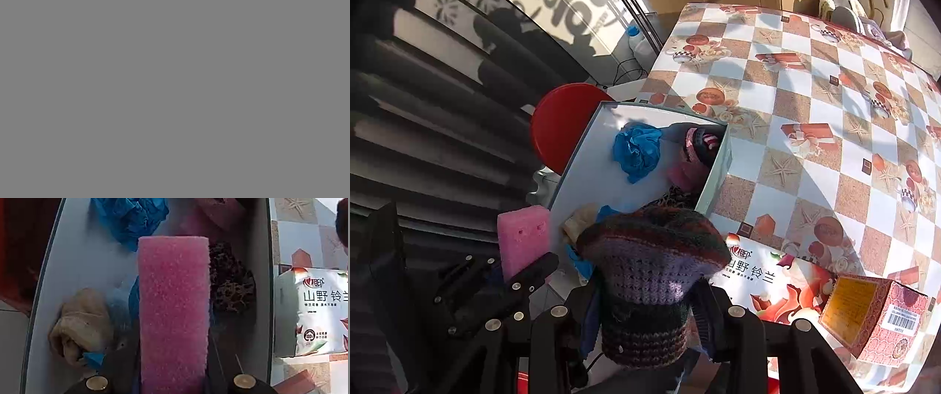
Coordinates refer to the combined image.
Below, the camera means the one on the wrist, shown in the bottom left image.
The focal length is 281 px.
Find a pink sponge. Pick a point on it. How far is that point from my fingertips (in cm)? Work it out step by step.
Where the fingertips would meet: pixel (168, 331), depth: about 13.1 cm
Pink sponge: pixel (174, 322), depth: about 8.2 cm
Ahead = object depth - fingertip depth = 8.2 - 13.1 = -4.9 cm
Right of the fingertips: about 0.2 cm
Down from the fingertips: about -1.6 cm
Straight-line distance = sqrt(ahead^2 + right^2 + down^2) = sqrt((-4.9)^2 + 0.2^2 + (-1.6)^2) = 5.2 cm
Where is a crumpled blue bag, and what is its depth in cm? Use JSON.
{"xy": [130, 208], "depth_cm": 31.6}
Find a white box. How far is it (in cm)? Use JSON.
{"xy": [59, 240], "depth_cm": 26.1}
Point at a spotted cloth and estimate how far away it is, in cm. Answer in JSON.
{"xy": [233, 285], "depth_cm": 27.2}
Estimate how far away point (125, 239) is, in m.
0.331
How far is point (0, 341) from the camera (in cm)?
81.4
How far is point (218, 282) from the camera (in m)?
0.286
